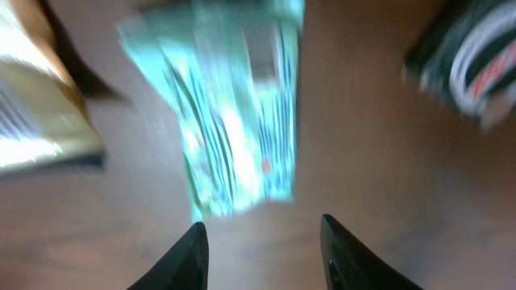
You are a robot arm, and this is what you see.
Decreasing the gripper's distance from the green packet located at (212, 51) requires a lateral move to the left.
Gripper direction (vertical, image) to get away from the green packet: down.
